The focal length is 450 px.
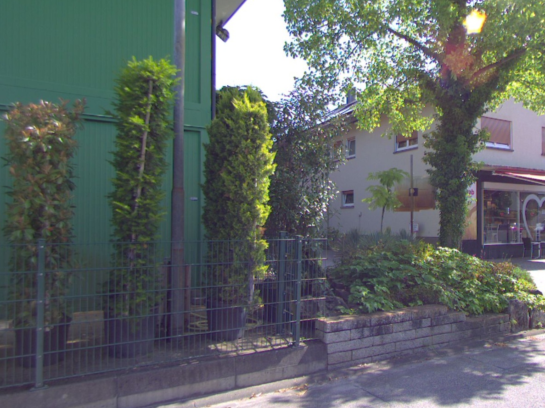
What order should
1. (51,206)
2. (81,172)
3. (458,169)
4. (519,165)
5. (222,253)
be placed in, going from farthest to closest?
(519,165) → (458,169) → (81,172) → (222,253) → (51,206)

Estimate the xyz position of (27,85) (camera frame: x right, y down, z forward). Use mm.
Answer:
(-3118, -1457, 6354)

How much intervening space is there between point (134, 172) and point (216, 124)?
104 cm

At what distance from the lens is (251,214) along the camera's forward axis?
438cm

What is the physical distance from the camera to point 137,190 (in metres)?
4.10

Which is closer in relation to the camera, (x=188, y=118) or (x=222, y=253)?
(x=222, y=253)

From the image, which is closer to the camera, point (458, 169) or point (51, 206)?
point (51, 206)

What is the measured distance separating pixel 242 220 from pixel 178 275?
0.77 metres

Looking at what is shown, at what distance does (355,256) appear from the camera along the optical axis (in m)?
6.81

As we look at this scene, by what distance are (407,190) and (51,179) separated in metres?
8.86

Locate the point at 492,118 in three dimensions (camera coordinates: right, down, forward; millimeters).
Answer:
(9252, -3467, 18097)

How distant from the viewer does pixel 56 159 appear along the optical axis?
12.7 feet

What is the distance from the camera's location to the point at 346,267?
6.68 meters

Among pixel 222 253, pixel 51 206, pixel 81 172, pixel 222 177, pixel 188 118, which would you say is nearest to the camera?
pixel 51 206

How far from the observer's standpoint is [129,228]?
4.01 metres

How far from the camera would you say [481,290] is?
238 inches

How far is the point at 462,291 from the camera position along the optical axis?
625cm

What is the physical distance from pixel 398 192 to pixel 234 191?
25.3 ft

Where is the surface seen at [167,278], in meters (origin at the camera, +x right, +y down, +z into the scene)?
(-1.08, 0.74, 4.90)

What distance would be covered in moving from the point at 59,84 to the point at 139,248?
352 centimetres

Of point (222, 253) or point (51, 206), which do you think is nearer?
point (51, 206)

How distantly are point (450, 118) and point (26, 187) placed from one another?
9121 mm

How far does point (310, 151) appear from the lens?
577cm
